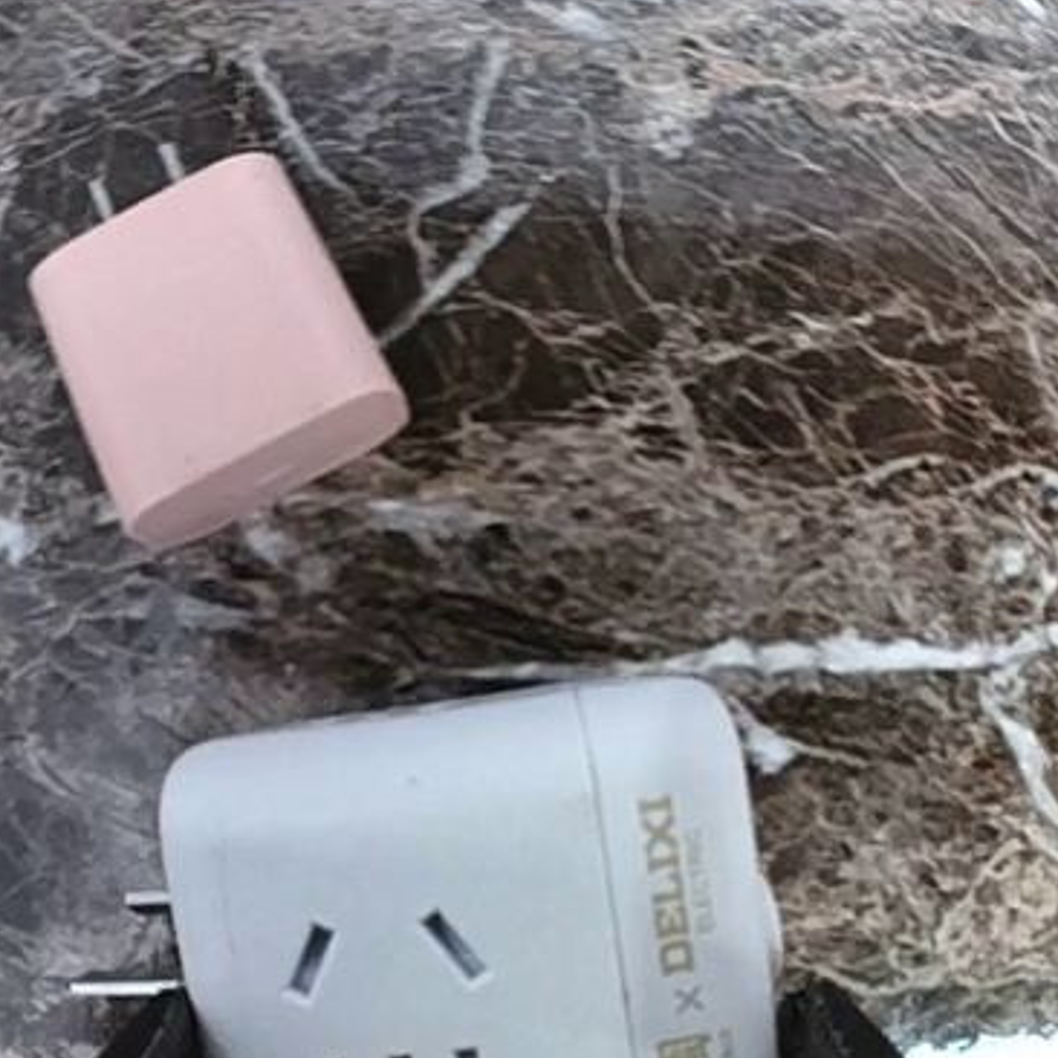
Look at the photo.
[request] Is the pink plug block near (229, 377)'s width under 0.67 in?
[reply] No.
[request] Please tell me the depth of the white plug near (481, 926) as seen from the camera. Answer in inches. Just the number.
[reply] 3.4
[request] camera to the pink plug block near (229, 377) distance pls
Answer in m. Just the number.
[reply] 0.127
